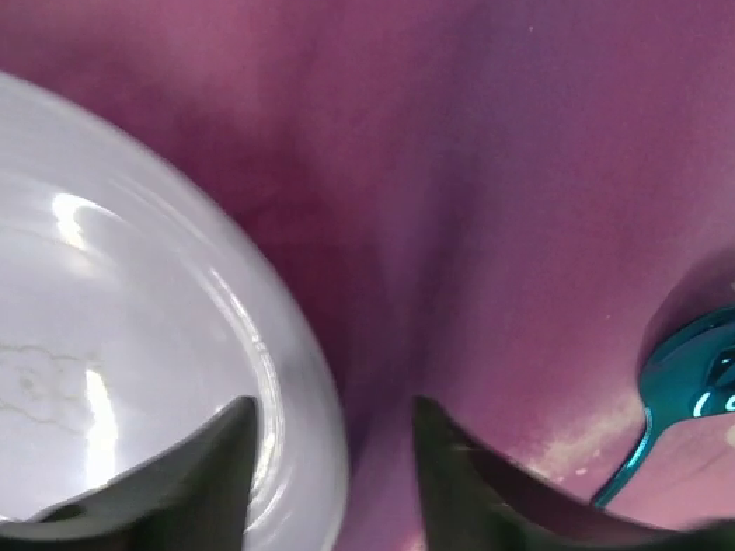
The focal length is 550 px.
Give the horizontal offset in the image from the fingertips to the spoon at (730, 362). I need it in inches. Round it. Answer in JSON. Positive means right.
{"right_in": 4}

